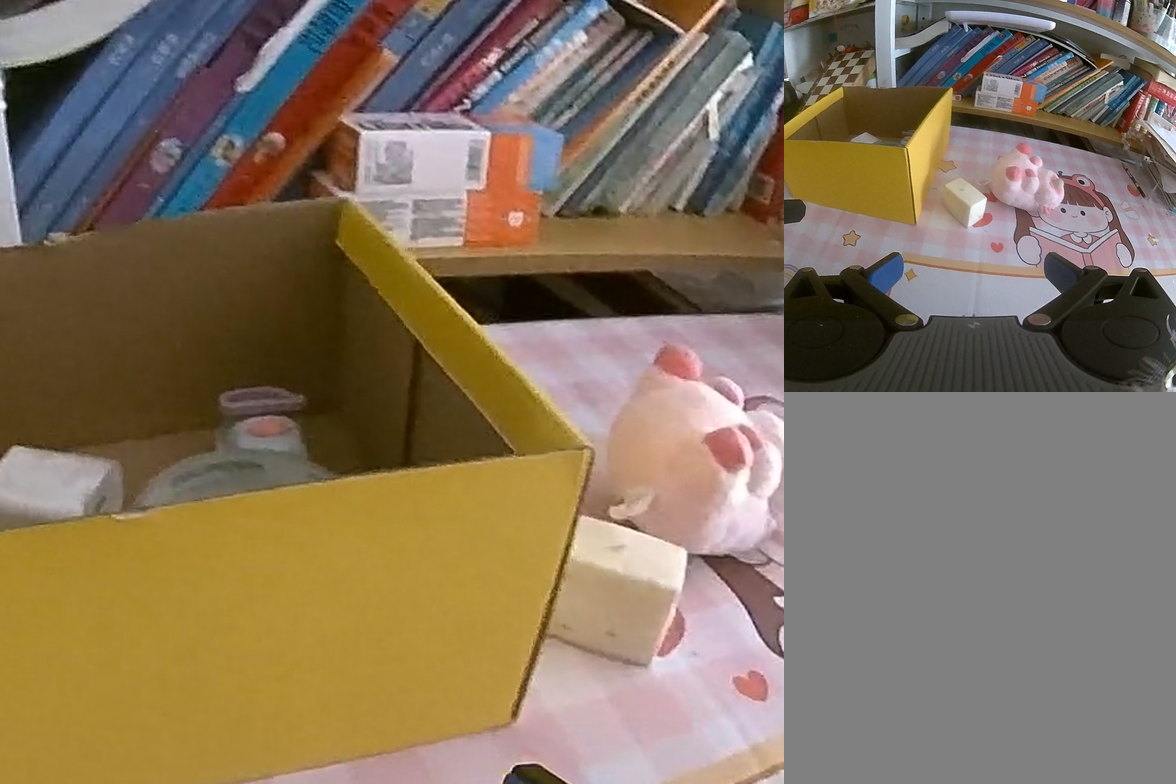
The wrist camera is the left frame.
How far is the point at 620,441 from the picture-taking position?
15.09 inches

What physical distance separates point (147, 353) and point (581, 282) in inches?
21.42

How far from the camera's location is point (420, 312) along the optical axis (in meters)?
0.33

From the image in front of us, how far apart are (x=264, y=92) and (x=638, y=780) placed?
0.45 meters

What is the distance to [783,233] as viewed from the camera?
0.72 metres

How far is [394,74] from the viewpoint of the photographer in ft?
1.86

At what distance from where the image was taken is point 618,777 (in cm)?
28.1

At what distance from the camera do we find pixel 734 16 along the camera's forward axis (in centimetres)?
63.8

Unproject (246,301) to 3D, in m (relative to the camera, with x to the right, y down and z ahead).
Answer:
(-0.067, -0.043, 0.408)

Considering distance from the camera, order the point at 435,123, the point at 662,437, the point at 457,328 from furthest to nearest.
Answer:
the point at 435,123 > the point at 662,437 > the point at 457,328

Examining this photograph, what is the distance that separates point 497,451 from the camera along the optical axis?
0.28m

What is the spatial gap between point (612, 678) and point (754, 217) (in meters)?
0.56

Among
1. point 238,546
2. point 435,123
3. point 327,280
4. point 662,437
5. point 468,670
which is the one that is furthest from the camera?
point 435,123

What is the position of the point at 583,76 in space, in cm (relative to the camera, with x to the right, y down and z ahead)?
(14.8, -23.9, 62.6)

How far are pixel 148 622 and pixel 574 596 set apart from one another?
0.17 meters

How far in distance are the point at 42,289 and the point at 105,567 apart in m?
0.21

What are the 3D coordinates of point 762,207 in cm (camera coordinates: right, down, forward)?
(33.5, -17.6, 74.0)

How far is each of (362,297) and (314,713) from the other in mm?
196

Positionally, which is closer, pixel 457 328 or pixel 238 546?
pixel 238 546

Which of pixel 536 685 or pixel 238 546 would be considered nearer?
pixel 238 546

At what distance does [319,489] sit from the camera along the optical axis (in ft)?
0.69

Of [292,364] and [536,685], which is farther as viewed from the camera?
[292,364]

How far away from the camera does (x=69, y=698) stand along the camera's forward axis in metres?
0.22
